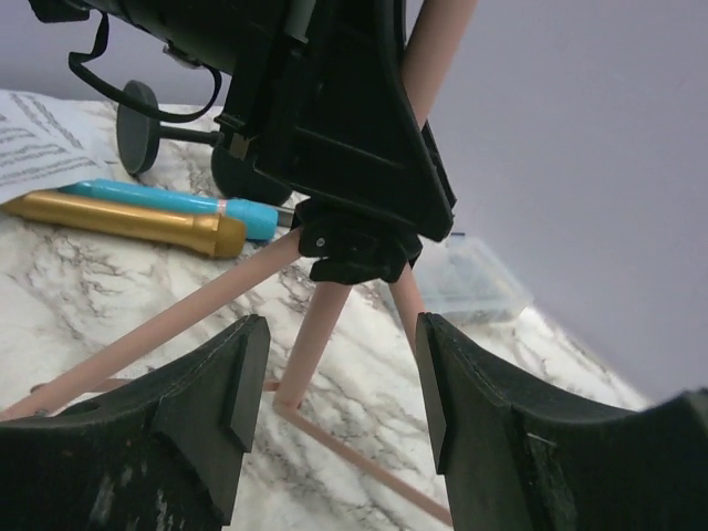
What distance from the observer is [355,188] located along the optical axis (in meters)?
0.183

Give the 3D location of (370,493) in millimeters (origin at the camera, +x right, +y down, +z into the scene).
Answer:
(10, 175, 334)

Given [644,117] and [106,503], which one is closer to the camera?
[106,503]

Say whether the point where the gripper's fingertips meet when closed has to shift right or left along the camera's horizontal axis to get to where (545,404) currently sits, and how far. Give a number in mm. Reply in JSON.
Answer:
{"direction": "right", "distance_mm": 37}

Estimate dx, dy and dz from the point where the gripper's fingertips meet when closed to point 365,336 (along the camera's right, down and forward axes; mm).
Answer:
(15, 54, 319)

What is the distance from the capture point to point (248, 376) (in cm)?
12.4

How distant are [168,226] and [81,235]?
3.48 inches

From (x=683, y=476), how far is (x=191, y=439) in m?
0.080

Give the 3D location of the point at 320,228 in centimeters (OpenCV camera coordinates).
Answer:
(-1.7, -1.8, 19.6)

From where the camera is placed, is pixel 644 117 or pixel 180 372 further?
pixel 644 117

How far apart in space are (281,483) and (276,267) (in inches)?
7.77

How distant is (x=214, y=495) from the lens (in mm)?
96

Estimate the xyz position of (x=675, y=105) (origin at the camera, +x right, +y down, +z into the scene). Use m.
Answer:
(0.361, -0.185, 0.486)

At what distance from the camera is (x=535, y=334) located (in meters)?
0.581

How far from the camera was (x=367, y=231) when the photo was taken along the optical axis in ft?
0.649

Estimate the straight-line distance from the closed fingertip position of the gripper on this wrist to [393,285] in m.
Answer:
0.069

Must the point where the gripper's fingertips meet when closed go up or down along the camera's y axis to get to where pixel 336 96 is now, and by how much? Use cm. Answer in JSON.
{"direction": "up", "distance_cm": 8.4}

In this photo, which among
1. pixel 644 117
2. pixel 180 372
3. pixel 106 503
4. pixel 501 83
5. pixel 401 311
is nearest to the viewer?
pixel 106 503

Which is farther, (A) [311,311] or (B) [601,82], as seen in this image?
(B) [601,82]

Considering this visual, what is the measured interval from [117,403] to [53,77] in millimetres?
774

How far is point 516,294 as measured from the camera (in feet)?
1.881

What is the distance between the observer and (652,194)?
1.699 ft

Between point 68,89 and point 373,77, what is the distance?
71.7cm

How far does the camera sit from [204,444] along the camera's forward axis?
0.298 ft

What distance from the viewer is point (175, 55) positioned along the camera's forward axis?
0.598 ft

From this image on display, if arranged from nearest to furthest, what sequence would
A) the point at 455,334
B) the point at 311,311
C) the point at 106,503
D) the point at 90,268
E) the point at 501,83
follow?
1. the point at 106,503
2. the point at 455,334
3. the point at 311,311
4. the point at 90,268
5. the point at 501,83

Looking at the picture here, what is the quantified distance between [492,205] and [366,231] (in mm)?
520
